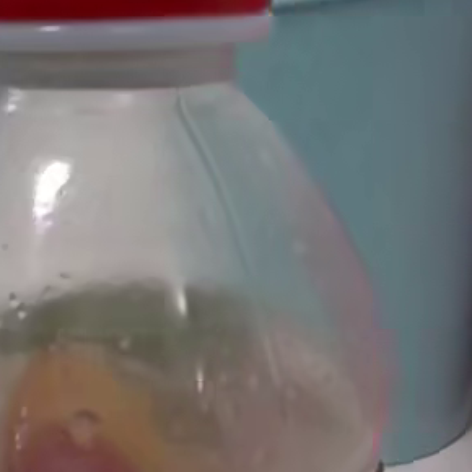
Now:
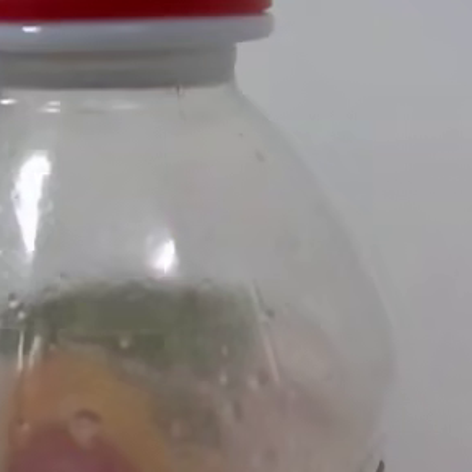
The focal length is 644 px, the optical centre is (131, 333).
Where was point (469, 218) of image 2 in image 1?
out of view
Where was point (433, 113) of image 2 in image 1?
out of view
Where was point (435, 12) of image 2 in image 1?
out of view
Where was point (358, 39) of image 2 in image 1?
out of view
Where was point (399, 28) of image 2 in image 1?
out of view
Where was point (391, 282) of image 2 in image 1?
out of view
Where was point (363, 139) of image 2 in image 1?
out of view
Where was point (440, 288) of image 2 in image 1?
out of view
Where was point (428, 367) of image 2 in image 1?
out of view
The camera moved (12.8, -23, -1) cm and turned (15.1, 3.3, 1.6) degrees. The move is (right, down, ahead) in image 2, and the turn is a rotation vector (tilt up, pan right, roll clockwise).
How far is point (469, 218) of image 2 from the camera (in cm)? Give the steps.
Match in image 1: out of view, so can't triangulate
Estimated depth ≈ 22.8 cm
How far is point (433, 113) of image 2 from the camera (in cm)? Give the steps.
Match in image 1: out of view, so can't triangulate
Estimated depth ≈ 22.5 cm
